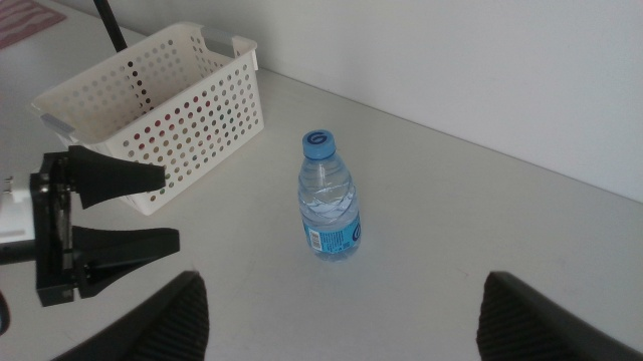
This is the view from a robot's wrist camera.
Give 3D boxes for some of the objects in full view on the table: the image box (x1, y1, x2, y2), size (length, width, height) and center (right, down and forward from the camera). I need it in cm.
1. clear plastic water bottle: [298, 129, 361, 261], [5.3, 4.6, 15.8], [0.8, 3.1, 47.6] cm

